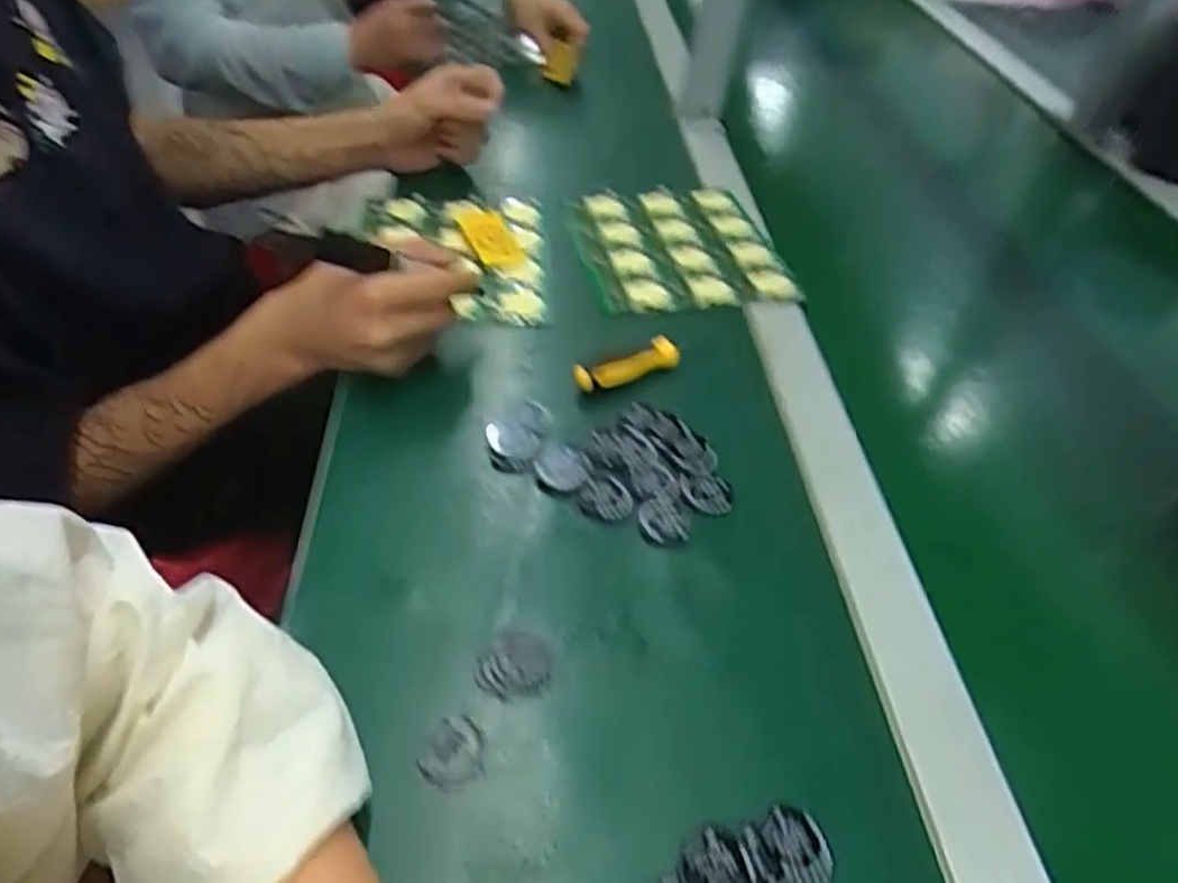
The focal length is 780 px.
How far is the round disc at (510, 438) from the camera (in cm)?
49.7
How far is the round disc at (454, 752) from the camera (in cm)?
35.4
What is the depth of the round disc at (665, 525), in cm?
45.2
